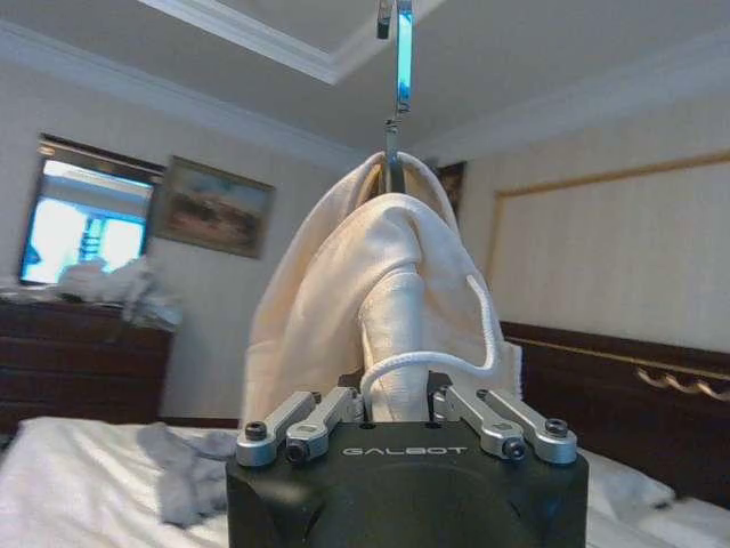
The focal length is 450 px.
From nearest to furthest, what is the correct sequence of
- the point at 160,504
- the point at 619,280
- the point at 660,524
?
the point at 160,504 < the point at 660,524 < the point at 619,280

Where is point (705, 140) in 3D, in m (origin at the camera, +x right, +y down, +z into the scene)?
(1.407, -0.582, 1.858)

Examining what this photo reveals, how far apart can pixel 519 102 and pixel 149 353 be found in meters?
2.73

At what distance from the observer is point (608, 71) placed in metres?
2.25

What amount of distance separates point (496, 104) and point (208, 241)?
2.26 m

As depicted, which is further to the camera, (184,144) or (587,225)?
(184,144)

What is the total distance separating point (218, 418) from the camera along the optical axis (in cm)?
348.9

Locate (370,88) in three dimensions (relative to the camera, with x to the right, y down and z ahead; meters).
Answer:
(0.016, -1.209, 2.823)

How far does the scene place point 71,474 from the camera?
3.545 feet

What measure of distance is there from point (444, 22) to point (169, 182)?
2.21m

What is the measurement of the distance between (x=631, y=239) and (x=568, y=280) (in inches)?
13.96

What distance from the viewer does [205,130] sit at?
3.38 meters

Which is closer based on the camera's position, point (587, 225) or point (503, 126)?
point (587, 225)

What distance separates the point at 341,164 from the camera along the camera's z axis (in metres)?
3.95

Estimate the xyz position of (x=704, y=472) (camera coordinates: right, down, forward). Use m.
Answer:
(1.225, 0.697, 1.626)

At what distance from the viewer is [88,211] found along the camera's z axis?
9.790ft

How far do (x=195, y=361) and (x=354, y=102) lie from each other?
221.6 centimetres

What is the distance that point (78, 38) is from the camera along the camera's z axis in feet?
9.08

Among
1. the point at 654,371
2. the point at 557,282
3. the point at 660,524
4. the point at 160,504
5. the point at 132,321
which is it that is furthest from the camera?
the point at 132,321

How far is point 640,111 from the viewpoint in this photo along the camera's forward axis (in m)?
2.12

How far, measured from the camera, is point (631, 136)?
2.13 m

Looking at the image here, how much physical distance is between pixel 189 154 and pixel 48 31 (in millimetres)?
1054
